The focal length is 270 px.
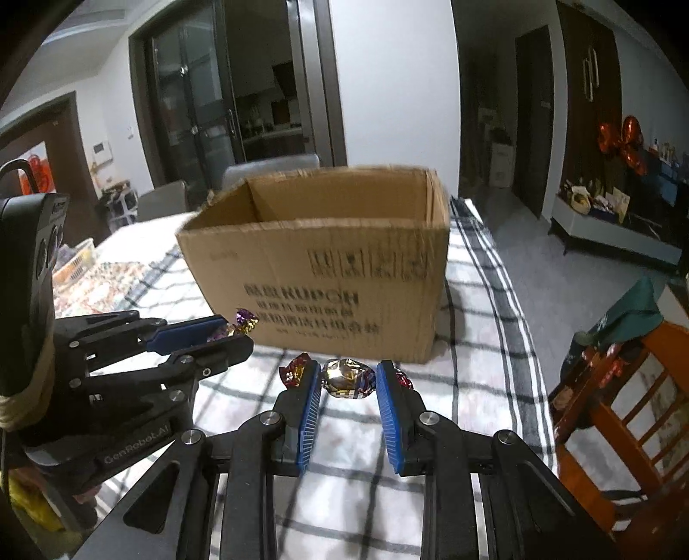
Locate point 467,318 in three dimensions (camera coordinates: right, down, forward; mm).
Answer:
(140, 26, 292)

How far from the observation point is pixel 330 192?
11.72 inches

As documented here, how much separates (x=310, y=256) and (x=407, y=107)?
1272 mm

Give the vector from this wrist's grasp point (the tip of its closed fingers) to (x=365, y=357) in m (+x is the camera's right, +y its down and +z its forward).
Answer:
(0.015, 0.025, 0.132)

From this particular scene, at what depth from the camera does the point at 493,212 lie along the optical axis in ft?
7.417

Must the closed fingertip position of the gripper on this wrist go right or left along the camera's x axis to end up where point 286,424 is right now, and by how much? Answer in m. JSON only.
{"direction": "left", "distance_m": 0.022}

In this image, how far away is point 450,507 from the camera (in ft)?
0.146

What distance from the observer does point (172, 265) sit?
18.88 inches

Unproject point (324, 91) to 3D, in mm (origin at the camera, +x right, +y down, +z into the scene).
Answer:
(-133, -1103, 1107)

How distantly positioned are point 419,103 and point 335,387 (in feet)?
4.482

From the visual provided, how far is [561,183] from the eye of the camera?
157.4 centimetres

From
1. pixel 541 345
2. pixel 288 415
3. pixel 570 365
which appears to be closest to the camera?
pixel 288 415

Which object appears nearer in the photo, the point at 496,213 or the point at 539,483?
the point at 539,483

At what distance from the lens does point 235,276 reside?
0.217m

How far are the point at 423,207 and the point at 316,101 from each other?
1402 millimetres

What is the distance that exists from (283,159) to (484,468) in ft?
2.714

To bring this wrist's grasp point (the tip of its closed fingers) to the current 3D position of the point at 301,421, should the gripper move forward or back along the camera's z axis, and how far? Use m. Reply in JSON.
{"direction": "back", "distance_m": 0.048}

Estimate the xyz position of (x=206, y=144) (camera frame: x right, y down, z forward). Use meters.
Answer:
(-0.987, -1.061, 1.430)

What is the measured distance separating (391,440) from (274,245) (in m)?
0.153

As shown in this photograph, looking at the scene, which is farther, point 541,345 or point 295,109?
point 295,109

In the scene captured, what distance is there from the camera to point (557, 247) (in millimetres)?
1721

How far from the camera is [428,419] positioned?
7.7 cm

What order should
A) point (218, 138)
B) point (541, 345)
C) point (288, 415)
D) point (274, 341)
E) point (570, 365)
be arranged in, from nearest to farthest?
point (288, 415)
point (274, 341)
point (570, 365)
point (541, 345)
point (218, 138)

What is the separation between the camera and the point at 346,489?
168mm

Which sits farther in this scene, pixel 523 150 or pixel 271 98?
pixel 271 98

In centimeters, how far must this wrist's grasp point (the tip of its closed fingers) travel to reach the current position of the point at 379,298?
8.2

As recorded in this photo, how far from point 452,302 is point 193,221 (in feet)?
1.018
